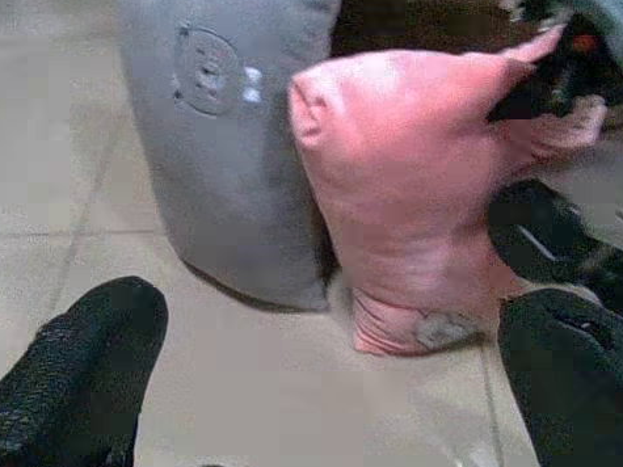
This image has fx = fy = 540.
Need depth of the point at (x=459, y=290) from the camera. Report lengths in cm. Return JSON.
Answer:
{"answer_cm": 54.6}
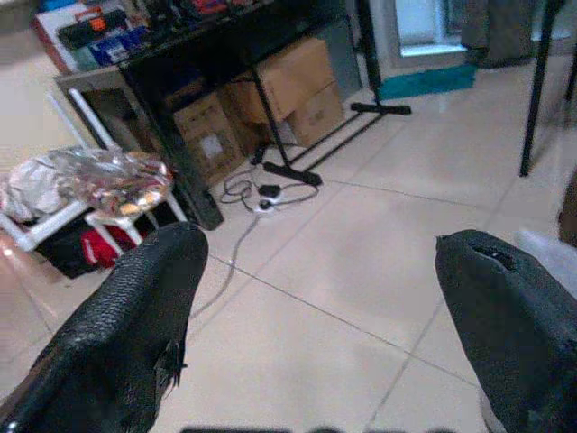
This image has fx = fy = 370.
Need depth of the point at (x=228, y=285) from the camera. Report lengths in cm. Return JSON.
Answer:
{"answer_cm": 121.4}
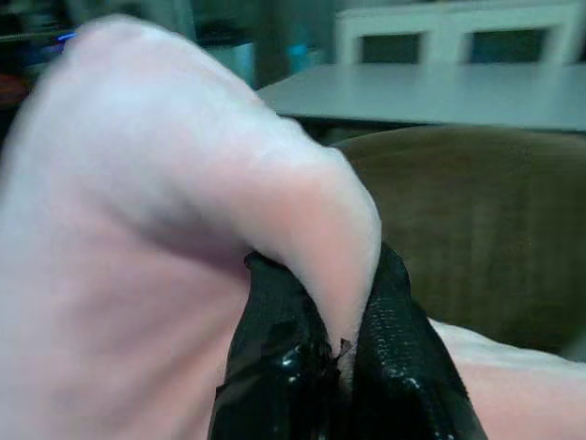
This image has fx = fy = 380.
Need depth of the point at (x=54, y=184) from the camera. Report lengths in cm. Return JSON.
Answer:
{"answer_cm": 10.3}
